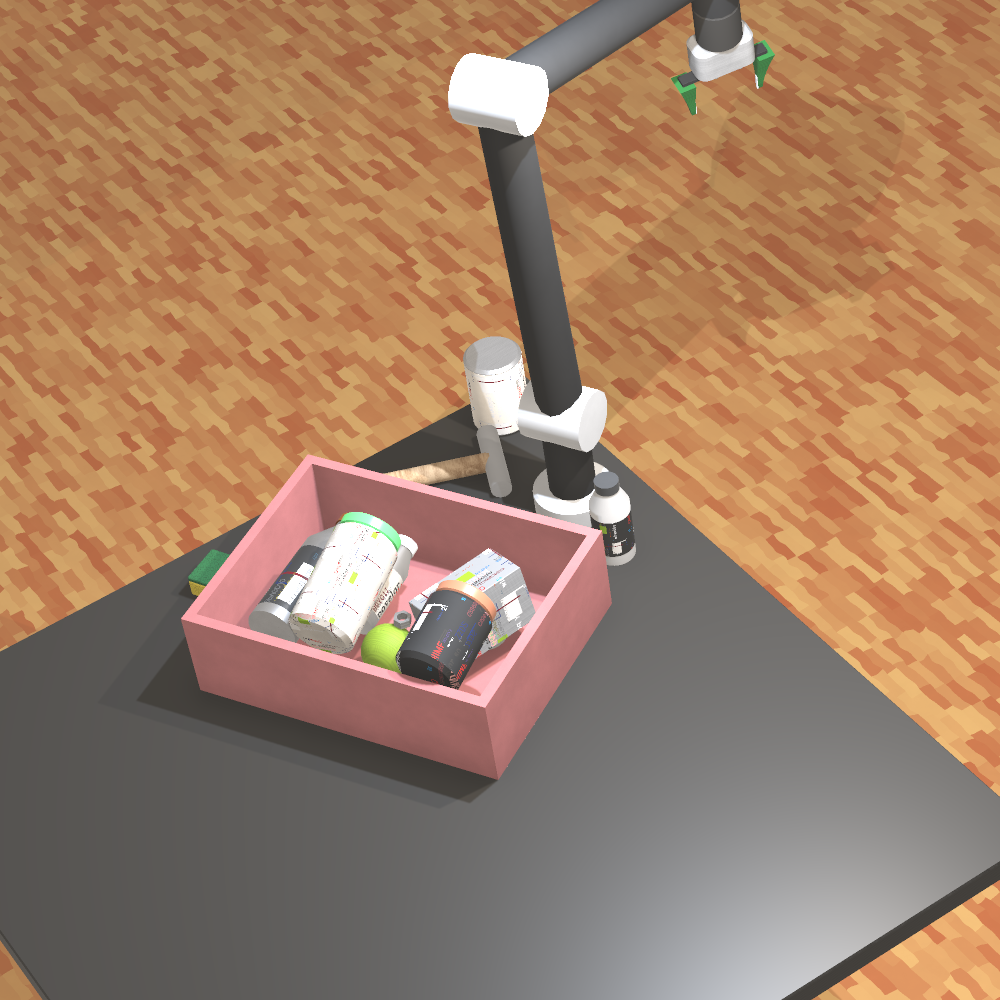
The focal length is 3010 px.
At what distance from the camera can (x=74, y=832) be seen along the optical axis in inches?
134.81

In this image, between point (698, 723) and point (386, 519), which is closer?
point (698, 723)

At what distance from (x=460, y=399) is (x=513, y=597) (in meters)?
1.659

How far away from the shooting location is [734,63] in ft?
12.330

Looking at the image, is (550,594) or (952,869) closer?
(952,869)

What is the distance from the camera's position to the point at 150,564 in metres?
4.924

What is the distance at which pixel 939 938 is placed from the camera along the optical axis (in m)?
4.168

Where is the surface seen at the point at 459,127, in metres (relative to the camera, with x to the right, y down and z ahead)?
(-0.077, -0.708, 5.714)

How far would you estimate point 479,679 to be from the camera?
351.9 cm

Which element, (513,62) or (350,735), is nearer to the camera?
(513,62)

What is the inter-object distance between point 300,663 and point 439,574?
289 millimetres

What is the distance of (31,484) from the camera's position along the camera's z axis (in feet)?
16.756

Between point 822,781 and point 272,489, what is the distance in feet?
6.117

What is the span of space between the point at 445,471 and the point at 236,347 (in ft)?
5.287

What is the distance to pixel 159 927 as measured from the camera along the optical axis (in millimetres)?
3305

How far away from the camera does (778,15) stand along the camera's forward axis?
5.857 m

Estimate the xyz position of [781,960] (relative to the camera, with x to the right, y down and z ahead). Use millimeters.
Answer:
(297, 485, 3168)
